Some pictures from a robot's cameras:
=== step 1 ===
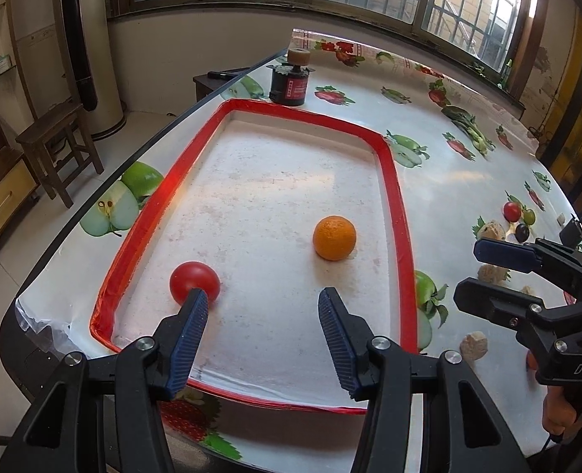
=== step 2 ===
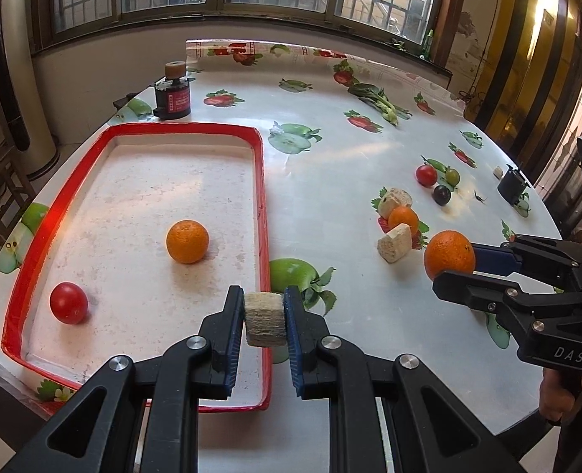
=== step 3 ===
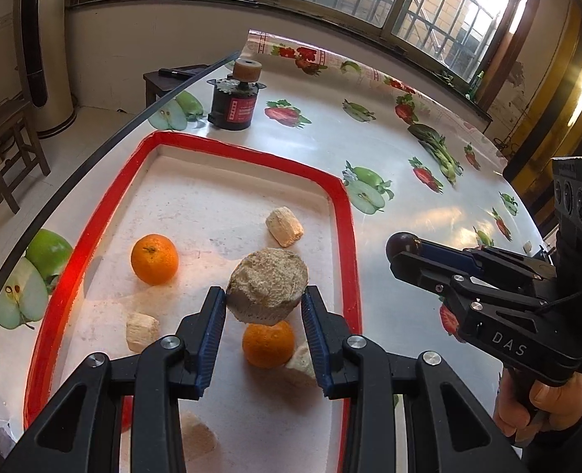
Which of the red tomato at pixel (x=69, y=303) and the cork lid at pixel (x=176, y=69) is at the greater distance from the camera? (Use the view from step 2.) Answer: The cork lid is the more distant one.
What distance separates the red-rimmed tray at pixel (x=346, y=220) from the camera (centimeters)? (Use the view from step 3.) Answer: 23.7 cm.
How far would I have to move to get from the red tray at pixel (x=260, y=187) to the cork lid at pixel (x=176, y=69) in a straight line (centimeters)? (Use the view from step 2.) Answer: Estimated: 24.7 cm.
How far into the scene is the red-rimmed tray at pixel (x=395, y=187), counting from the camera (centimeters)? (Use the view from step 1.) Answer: Maybe 24.6 cm.
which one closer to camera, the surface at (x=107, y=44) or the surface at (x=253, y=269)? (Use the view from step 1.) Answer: The surface at (x=253, y=269), I think.
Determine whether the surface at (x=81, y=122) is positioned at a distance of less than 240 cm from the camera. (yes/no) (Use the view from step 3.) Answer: Yes.
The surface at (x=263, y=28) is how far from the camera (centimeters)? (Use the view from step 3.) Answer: Around 96.8 cm.
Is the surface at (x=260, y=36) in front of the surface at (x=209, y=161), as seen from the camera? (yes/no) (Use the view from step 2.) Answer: No.
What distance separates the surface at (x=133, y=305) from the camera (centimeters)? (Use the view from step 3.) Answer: It's about 15.1 cm away.
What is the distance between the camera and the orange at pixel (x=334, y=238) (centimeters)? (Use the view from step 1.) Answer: Roughly 18.8 cm.
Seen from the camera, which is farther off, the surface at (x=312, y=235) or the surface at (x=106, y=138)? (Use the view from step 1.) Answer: That would be the surface at (x=106, y=138).
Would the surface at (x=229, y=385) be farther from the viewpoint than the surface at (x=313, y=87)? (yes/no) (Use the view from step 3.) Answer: No.
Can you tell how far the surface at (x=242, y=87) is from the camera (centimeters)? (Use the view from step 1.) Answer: Maybe 34.4 cm.
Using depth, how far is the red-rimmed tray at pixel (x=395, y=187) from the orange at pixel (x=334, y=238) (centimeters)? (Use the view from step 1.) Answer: That's roughly 10.7 cm.
